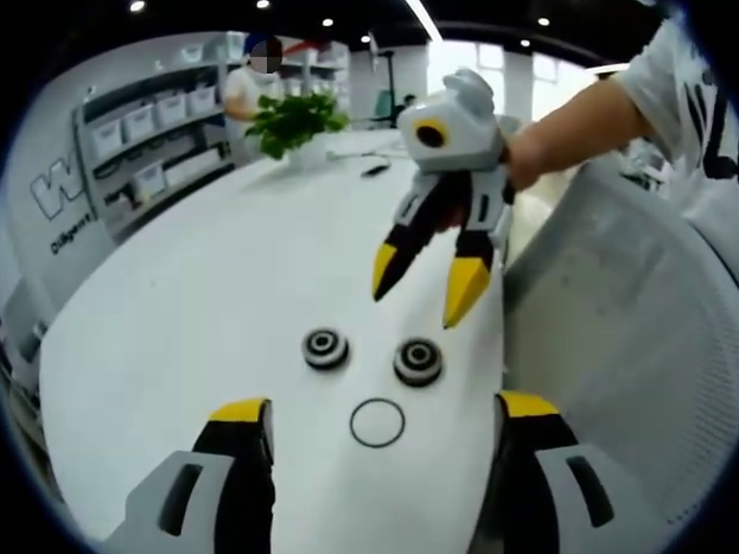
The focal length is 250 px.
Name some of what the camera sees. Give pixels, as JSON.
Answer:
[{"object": "ring", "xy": [377, 422]}, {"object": "grey mesh chair", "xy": [620, 325]}]

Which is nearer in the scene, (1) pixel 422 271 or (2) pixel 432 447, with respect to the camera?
(2) pixel 432 447

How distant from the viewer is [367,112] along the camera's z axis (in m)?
4.234

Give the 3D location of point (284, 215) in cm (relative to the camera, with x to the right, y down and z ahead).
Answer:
(-18.5, -13.4, 51.4)

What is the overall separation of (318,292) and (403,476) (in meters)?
0.227

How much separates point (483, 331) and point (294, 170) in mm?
850

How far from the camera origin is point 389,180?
0.623 metres

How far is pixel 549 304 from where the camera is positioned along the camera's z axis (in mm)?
243

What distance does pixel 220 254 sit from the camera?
0.415 meters

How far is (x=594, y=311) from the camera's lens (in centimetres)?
17.9

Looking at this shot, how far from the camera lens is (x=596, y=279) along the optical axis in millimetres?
184

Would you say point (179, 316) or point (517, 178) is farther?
point (179, 316)

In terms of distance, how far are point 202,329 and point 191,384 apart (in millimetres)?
84

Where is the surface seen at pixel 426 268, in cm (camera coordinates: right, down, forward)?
(7.5, -1.1, 32.6)

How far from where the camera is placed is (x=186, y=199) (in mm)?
845

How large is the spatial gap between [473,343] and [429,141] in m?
0.189

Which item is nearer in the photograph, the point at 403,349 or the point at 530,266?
the point at 403,349

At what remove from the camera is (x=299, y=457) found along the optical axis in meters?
0.155
